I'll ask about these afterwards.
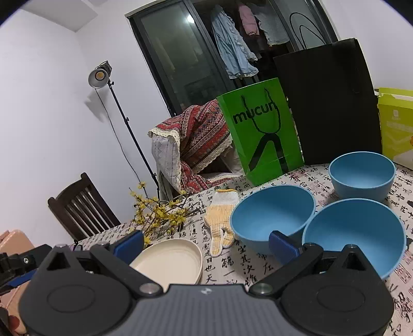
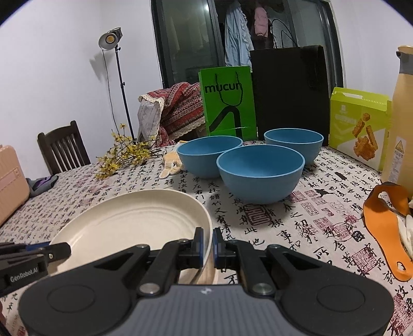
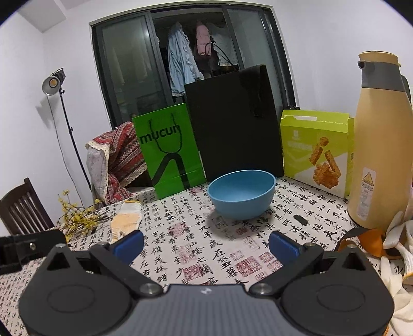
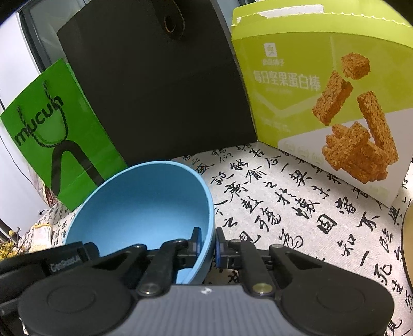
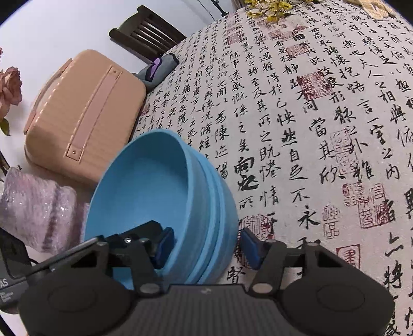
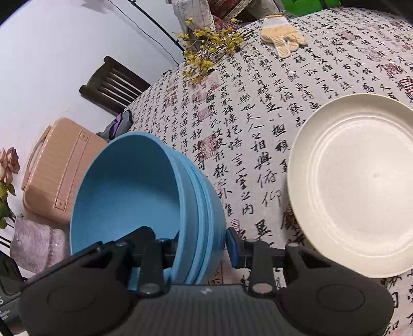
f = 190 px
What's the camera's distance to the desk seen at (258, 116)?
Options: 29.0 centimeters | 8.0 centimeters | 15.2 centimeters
29.0 centimeters
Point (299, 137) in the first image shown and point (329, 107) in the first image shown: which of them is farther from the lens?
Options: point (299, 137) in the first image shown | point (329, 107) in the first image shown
point (299, 137) in the first image shown
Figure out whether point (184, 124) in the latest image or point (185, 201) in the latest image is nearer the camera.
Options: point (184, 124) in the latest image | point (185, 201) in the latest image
point (185, 201) in the latest image
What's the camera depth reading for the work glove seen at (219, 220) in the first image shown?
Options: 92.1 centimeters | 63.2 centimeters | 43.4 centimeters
43.4 centimeters
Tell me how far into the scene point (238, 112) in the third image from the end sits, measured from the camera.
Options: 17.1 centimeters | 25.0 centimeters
25.0 centimeters
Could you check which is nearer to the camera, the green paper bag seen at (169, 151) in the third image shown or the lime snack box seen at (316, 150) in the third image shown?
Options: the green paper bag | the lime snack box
the lime snack box
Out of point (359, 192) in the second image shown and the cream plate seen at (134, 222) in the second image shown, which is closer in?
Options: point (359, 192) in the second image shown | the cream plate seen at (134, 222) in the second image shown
the cream plate seen at (134, 222) in the second image shown
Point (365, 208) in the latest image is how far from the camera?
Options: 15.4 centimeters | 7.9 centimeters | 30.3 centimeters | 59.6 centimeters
15.4 centimeters
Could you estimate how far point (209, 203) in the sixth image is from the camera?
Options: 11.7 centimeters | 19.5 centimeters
11.7 centimeters
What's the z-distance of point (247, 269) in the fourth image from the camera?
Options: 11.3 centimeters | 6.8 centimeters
6.8 centimeters
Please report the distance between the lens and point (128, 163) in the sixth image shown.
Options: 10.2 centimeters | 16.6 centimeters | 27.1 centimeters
16.6 centimeters
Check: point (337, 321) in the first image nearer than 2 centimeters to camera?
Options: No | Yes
No
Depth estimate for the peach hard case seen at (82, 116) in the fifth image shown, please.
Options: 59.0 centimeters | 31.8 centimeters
31.8 centimeters
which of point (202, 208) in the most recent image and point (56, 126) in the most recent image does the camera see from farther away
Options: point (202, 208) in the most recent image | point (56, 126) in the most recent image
point (56, 126) in the most recent image
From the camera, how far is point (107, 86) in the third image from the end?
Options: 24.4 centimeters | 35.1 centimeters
24.4 centimeters
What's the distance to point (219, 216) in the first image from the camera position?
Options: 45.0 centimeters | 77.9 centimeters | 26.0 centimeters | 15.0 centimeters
45.0 centimeters
